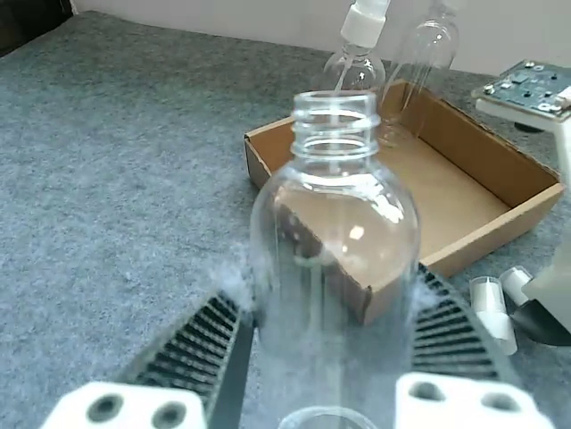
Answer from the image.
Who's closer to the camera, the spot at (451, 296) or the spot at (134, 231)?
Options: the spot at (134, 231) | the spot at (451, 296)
the spot at (451, 296)
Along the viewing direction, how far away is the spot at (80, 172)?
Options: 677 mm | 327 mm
327 mm
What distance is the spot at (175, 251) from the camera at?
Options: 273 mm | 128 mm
273 mm
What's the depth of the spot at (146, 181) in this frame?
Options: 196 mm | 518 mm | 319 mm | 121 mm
319 mm
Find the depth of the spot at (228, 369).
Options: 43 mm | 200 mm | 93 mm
93 mm
